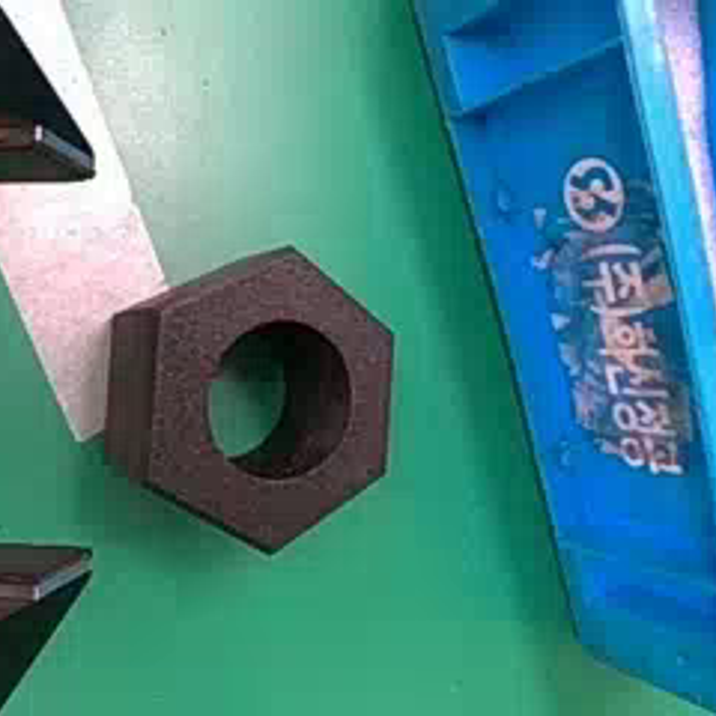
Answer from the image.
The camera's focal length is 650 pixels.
the black hexagonal nut near <269, 490> real width (millimetres):
93
range the black hexagonal nut near <269, 490> to the blue bin near <675, 138> (millimetres):
185
depth of the blue bin near <675, 138> (millimetres):
227
depth reading for the black hexagonal nut near <269, 490> (millimetres):
201
